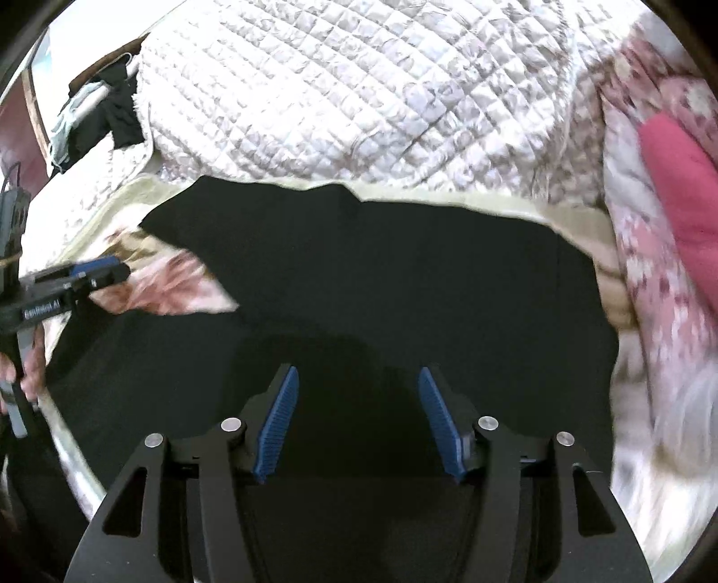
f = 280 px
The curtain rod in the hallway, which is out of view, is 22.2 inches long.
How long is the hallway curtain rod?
22.2 inches
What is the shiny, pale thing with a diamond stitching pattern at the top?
It is a quilted cover.
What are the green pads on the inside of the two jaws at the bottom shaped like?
The pads on those jaws are blue, not green, and they are long and narrow.
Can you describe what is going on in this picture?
A dark piece of clothing is spread out on a surface covered with patterned fabric, and a gripper with two jaws reaches toward it from the bottom. Another gripper, with a hand near it, comes in from the left. Behind the clothing is a shiny quilted cover, with more fabric off to the sides.
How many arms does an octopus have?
Eight
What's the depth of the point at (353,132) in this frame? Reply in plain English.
Seen from the camera, the point at (353,132) lies at a depth of 33.3 centimetres.
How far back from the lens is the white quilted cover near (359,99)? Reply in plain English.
The camera is separated from the white quilted cover near (359,99) by 30.4 centimetres.
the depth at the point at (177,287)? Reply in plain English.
Seen from the camera, the point at (177,287) lies at a depth of 26.6 centimetres.
